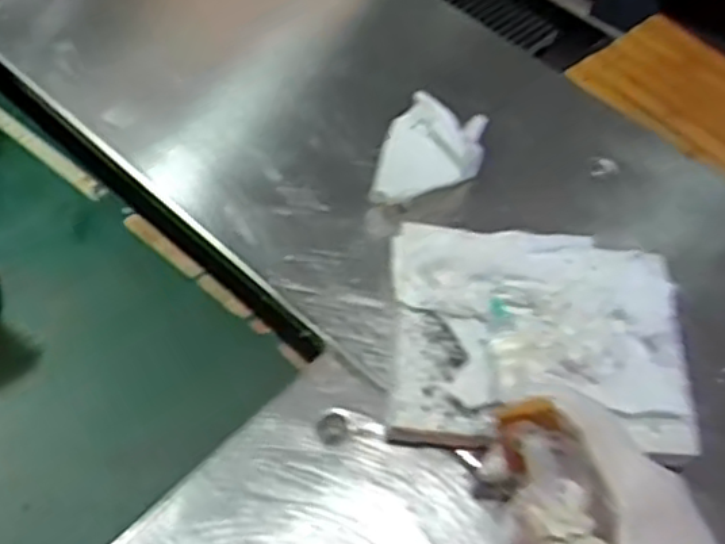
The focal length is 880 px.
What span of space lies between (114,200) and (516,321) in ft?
0.90

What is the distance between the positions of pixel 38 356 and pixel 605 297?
32.1cm

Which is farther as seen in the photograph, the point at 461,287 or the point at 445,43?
the point at 445,43

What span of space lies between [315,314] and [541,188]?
0.19 meters

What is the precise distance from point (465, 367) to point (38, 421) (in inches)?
9.15

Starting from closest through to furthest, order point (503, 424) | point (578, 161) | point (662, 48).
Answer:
1. point (503, 424)
2. point (578, 161)
3. point (662, 48)

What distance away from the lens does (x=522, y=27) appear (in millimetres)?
1880

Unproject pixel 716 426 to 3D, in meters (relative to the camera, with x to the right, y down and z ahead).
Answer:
(0.189, 0.082, 0.482)

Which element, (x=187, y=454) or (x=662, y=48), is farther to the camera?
(x=662, y=48)

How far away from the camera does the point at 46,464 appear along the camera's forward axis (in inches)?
18.36

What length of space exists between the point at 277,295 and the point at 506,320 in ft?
0.43

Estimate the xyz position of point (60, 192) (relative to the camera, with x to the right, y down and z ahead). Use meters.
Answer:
(-0.201, -0.053, 0.575)

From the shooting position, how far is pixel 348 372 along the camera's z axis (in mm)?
485

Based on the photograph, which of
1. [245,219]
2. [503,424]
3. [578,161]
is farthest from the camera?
[578,161]

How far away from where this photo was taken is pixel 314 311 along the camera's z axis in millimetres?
506

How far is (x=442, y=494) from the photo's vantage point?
45.1 cm

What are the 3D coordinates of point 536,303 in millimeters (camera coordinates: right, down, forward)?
(95, 17, 486)

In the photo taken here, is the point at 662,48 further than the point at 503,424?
Yes

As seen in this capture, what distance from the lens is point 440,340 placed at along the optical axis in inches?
19.01

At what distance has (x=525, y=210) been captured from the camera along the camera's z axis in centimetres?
59.0

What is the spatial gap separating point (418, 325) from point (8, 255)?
26.1cm

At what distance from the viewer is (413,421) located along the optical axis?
1.496 ft

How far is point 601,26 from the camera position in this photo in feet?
5.67
